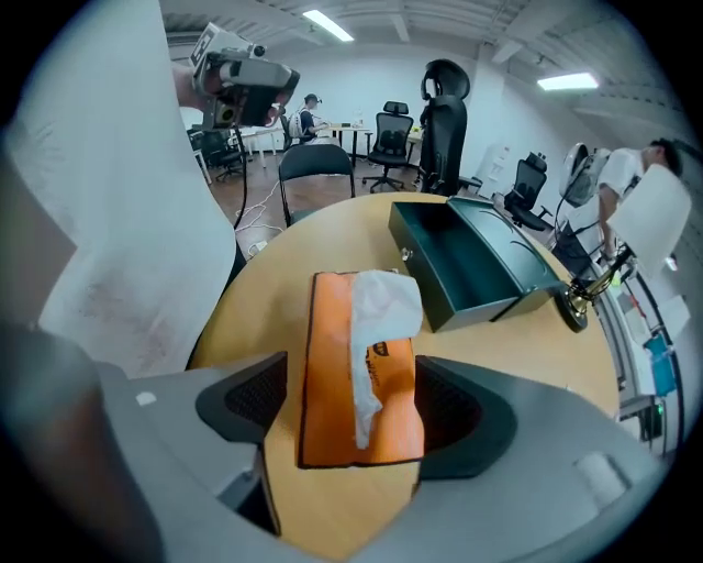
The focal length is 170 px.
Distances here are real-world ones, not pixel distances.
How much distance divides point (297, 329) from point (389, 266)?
19.6cm

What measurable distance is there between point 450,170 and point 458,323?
0.611 meters

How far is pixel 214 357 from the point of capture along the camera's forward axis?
0.190m

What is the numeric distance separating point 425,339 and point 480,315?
0.091 m

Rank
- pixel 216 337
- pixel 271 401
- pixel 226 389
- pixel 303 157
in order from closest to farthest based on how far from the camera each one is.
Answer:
pixel 226 389 → pixel 271 401 → pixel 216 337 → pixel 303 157

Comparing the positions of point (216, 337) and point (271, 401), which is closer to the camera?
point (271, 401)

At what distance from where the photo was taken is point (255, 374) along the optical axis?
0.054 metres

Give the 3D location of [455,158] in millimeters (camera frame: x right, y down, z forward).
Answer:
(379, -438, 467)

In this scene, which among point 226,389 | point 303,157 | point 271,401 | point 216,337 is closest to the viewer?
point 226,389

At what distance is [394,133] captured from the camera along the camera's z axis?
1.991 meters

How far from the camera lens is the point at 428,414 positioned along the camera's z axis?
0.212ft

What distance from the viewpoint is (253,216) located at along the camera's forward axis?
1.934 meters

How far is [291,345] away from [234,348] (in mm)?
90

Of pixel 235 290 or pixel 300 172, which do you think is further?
pixel 300 172

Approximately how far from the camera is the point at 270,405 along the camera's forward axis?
2.51 inches

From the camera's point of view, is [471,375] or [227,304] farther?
[227,304]

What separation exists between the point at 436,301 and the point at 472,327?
0.096 meters

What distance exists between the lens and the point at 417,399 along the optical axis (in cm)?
7.6

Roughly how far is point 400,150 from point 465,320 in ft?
9.437

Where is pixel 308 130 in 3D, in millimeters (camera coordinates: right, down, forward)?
(-819, -2802, 2447)

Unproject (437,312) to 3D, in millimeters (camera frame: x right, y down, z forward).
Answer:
(122, 48, 216)

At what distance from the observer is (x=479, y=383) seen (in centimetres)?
4.2

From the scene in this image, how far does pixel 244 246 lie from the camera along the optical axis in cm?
158.0
